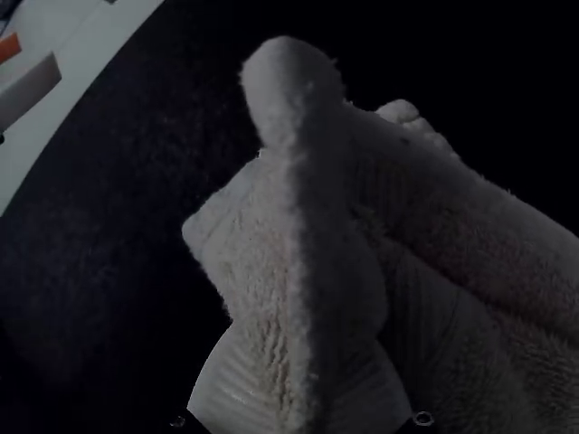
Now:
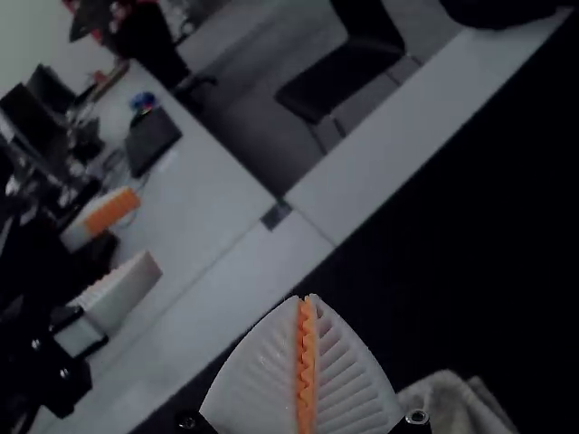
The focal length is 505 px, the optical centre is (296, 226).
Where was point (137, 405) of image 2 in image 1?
out of view
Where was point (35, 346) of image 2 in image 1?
out of view
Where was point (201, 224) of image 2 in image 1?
[48, 29]
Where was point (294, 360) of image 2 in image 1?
moved
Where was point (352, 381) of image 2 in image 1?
moved
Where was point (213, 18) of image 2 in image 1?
out of view
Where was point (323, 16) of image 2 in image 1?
out of view
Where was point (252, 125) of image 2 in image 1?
out of view
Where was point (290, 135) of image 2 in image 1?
out of view
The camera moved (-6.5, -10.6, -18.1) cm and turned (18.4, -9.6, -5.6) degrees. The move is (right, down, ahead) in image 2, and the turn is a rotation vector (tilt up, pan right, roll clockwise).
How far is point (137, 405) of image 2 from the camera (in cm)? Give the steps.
In image 1: out of view, so can't triangulate
Estimated depth ≈ 65.2 cm
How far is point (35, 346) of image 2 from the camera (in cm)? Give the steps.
In image 1: out of view, so can't triangulate
Estimated depth ≈ 20.2 cm
